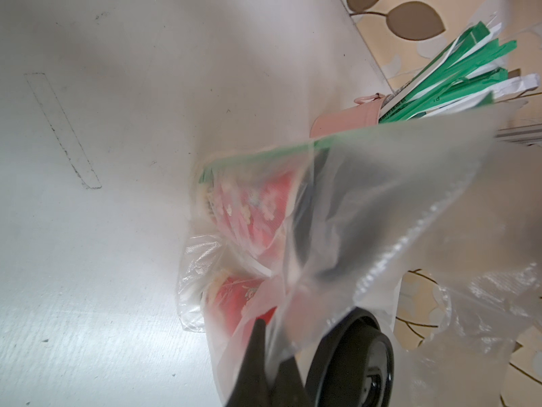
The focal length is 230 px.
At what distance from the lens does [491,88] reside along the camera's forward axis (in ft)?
0.84

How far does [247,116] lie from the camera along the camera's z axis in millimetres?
297

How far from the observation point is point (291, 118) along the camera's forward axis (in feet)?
1.14

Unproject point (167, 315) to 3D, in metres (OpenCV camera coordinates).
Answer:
(-0.111, 0.111, 0.241)

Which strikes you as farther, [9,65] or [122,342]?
[122,342]

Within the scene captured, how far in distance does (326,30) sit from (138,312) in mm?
482

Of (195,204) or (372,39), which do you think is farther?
(372,39)

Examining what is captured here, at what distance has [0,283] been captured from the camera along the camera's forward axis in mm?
164

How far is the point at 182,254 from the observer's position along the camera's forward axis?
0.818 feet

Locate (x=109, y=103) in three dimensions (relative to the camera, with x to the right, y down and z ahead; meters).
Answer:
(-0.145, -0.084, 0.201)

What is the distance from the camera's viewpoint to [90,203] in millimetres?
196

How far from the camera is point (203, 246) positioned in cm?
26.2

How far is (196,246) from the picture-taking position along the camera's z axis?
10.14 inches

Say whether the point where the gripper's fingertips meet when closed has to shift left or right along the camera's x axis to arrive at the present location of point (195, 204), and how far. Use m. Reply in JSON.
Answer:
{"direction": "left", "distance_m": 0.085}

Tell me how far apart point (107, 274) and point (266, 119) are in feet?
0.81

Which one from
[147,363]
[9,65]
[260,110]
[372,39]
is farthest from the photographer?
[372,39]

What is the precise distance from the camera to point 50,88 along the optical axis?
0.18 metres

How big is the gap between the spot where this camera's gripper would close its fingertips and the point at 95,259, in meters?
0.19

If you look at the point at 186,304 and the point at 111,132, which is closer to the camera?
the point at 111,132

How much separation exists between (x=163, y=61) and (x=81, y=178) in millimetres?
132

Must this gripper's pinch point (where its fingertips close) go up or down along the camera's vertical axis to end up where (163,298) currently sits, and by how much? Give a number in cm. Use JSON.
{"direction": "down", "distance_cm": 4.4}

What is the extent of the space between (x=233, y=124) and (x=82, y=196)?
0.557ft

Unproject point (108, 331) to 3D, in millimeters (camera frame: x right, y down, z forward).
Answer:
(-150, 110, 208)

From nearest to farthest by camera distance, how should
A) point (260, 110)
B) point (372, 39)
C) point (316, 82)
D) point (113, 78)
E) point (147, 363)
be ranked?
1. point (113, 78)
2. point (147, 363)
3. point (260, 110)
4. point (316, 82)
5. point (372, 39)

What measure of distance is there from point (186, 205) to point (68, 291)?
11.9cm

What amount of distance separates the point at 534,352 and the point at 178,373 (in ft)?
2.43

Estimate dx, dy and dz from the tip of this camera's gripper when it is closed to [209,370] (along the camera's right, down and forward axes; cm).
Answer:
(-7.5, 14.0, 18.0)
